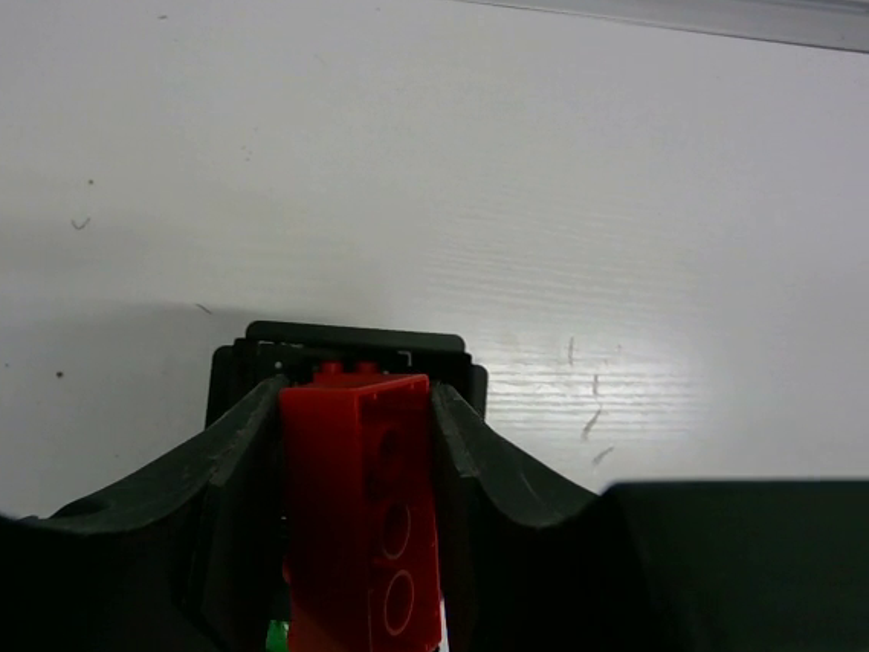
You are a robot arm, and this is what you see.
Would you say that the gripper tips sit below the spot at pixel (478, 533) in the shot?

no

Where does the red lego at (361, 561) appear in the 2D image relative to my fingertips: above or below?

below

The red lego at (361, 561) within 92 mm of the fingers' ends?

yes

